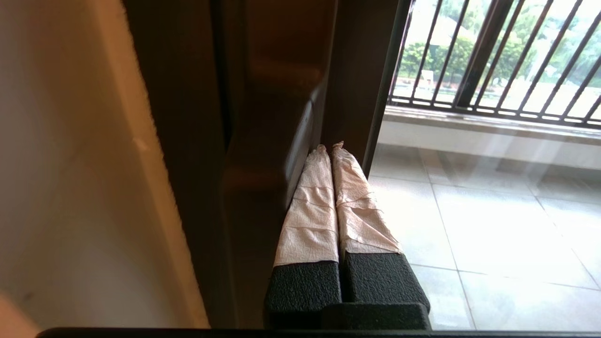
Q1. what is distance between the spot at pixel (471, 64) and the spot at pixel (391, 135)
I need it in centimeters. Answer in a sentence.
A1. Going straight from the spot at pixel (471, 64) to the spot at pixel (391, 135) covers 70.3 centimeters.

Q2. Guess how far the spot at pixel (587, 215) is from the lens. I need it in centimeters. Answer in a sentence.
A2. From where the picture was taken, the spot at pixel (587, 215) is about 182.9 centimeters away.

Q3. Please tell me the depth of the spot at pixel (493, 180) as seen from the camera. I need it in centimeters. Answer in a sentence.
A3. Measured from the camera, the spot at pixel (493, 180) is 202.8 centimeters away.

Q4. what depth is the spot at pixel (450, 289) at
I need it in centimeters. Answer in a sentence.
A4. The spot at pixel (450, 289) sits 141.0 centimeters from the camera.

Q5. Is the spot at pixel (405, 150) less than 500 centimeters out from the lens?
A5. Yes

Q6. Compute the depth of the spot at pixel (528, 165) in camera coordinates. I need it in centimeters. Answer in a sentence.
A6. From where the picture was taken, the spot at pixel (528, 165) is about 213.2 centimeters away.

